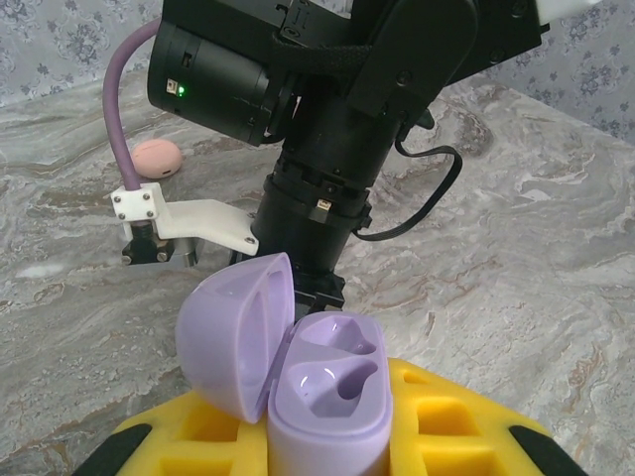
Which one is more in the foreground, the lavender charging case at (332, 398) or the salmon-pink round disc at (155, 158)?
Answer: The lavender charging case
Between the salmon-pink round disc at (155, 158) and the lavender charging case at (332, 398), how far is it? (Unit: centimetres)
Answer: ~38.1 cm
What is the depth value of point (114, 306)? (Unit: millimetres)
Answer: ~302 mm
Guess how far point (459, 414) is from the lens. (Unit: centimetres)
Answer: ~6.6 cm
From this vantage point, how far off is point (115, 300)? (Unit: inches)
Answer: ~12.0 in
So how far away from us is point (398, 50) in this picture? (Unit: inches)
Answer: ~6.1 in
